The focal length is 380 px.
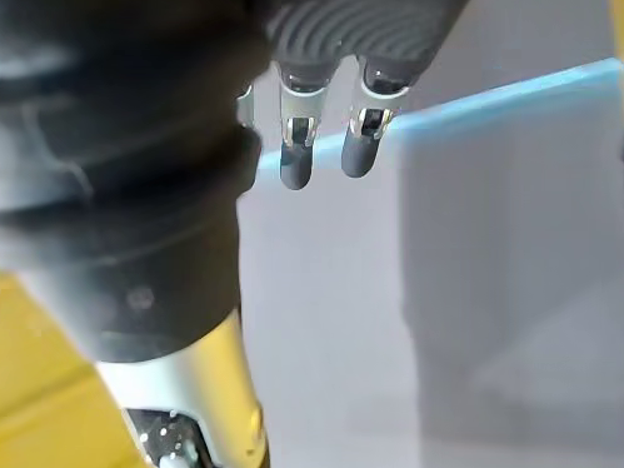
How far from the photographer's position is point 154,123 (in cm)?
4.1

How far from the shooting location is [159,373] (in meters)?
0.065

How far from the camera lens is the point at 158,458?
0.264ft

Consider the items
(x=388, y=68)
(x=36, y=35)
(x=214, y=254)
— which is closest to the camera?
(x=36, y=35)

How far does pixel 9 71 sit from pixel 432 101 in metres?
0.811

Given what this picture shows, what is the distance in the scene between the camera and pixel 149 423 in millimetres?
74

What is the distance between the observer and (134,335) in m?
0.058

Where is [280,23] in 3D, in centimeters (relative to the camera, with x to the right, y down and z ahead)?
(-0.5, -3.5, 6.3)

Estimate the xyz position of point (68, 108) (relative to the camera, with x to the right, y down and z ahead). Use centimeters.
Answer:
(-2.5, -1.3, 3.7)

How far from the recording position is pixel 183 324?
0.199ft

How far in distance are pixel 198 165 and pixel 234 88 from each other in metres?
0.011

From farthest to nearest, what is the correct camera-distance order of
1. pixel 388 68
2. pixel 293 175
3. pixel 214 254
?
pixel 293 175
pixel 388 68
pixel 214 254

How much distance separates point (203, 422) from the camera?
76mm

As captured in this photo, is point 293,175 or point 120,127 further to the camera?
point 293,175

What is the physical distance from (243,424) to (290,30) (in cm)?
8.3

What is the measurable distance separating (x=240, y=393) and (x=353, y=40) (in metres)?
0.076

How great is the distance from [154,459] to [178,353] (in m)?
0.037

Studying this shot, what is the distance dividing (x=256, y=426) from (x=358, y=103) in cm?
12.1

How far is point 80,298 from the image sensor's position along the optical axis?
0.167 ft

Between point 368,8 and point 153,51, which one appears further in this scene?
point 368,8

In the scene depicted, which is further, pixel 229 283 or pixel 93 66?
pixel 229 283

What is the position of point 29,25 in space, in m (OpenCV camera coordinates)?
(-0.026, -0.019, 0.033)

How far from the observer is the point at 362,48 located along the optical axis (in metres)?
0.076
